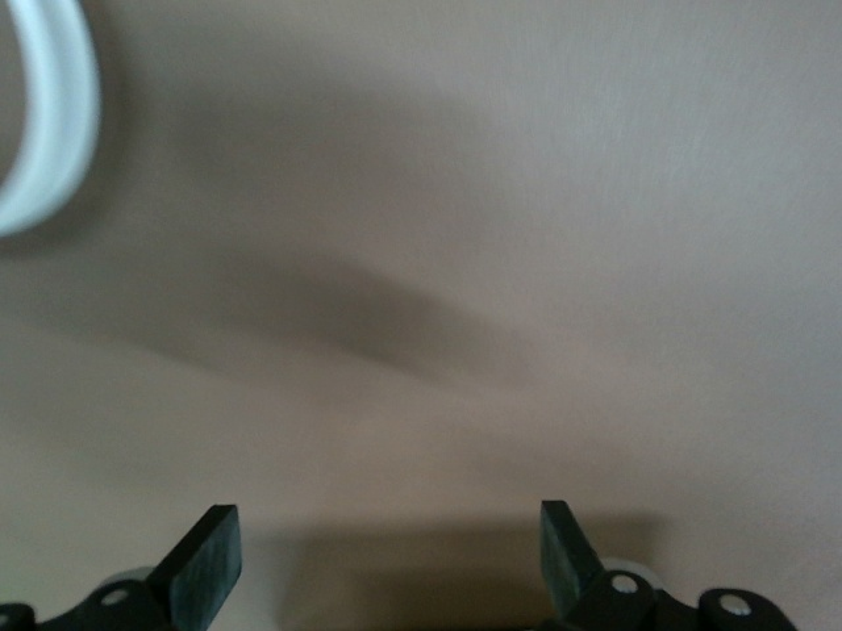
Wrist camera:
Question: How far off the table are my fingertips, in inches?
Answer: 3.9

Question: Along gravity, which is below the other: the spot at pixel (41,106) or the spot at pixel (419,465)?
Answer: spot at pixel (419,465)

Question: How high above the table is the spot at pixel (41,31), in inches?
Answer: 0.8

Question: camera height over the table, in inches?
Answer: 8.8

